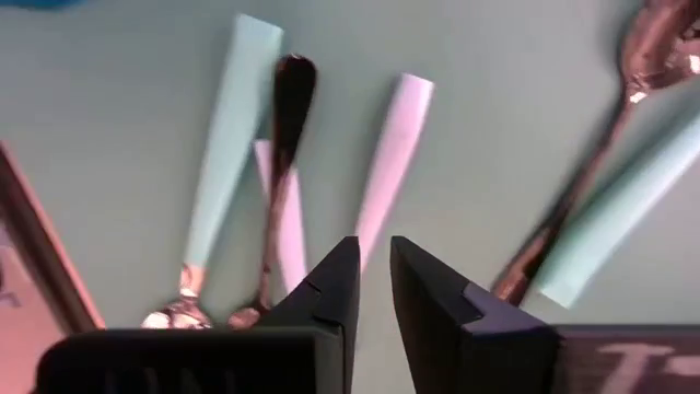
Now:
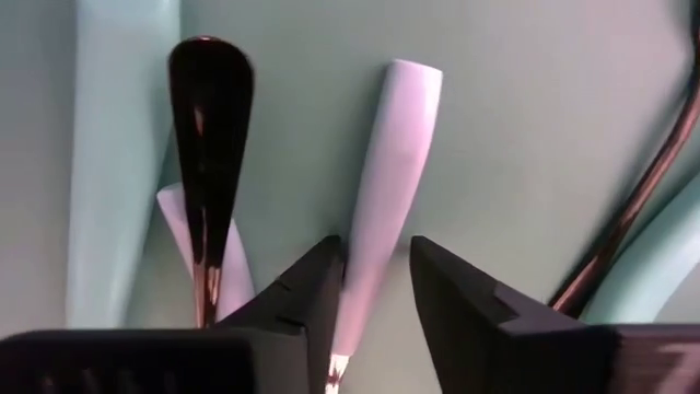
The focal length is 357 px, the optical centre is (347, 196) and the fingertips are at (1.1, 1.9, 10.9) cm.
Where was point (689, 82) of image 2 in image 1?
[616, 103]
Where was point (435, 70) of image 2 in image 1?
[431, 82]
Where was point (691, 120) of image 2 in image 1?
[617, 130]
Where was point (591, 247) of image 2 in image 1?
[545, 221]
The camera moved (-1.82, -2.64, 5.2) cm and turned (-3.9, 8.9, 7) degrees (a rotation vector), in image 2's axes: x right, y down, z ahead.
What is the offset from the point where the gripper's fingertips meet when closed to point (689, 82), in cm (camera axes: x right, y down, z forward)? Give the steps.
Same point in image 1: (616, 103)
Lens distortion: small
Corrected for the turn = (616, 103) rotated by (3.9, -8.9, -7) degrees = (529, 60)
Shift in x = 529 - 689 = -160 px
Pixels from centre = 529 - 347 = 182 px
Depth = (focal length × move right - pixels from centre × move ahead) / shift = (357 × (-1.82) - 182 × 5.2) / (-160) = (-649.74 - 946.4) / (-160) = -1596.14 / (-160) = 10.0 cm
Right of the camera = (x - centre x) × depth / focal length = (689 - 347) × 10.0 / 357 = 9.6 cm
Down from the camera = (y - centre y) × depth / focal length = (82 - 196) × 10.0 / 357 = -3.2 cm
From the fingertips = (right, down, depth) - fingertips = (9.6, -3.2, 10.0) - (1.1, 1.9, 10.9) = (8.5, -5.1, -0.9) cm
Between the fingers? no
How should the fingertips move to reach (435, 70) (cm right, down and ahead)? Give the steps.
Same point in image 1: (431, 82)
Lens distortion: small
Corrected for the turn = (431, 82) rotated by (3.9, -8.9, -7) degrees = (360, 51)
Shift in x = 360 - 435 = -75 px
Pixels from centre = 360 - 347 = 13 px
Depth = (focal length × move right - pixels from centre × move ahead) / shift = (357 × (-1.82) - 13 × 5.2) / (-75) = (-649.74 - 67.6) / (-75) = -717.34 / (-75) = 9.6 cm
Right of the camera = (x - centre x) × depth / focal length = (435 - 347) × 9.6 / 357 = 2.4 cm
Down from the camera = (y - centre y) × depth / focal length = (70 - 196) × 9.6 / 357 = -3.4 cm
From the fingertips = (right, down, depth) - fingertips = (2.4, -3.4, 9.6) - (1.1, 1.9, 10.9) = (1.3, -5.3, -1.3) cm
Between the fingers? no
